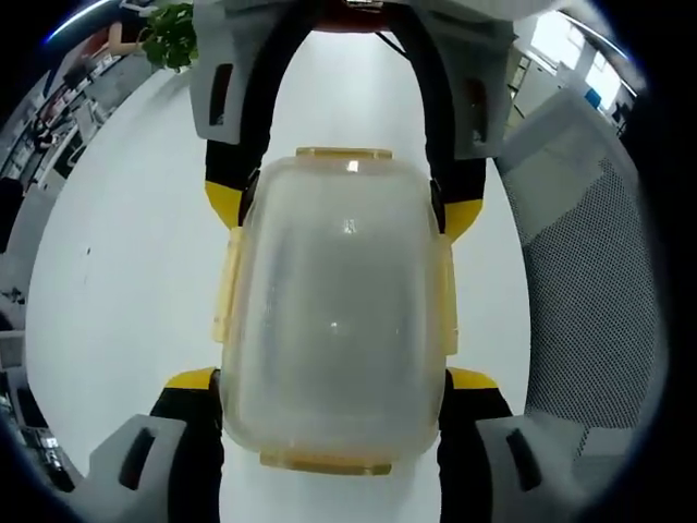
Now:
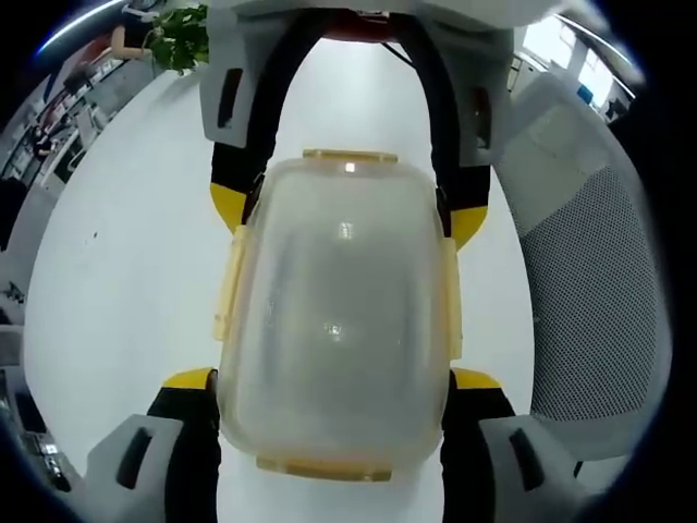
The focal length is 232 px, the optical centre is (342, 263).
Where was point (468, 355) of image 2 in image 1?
hidden
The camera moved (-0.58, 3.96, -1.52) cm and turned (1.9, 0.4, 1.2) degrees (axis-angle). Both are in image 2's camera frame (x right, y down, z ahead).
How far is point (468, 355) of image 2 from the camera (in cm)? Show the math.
Match in image 1: hidden, so can't triangulate
Depth ≈ 15.4 cm
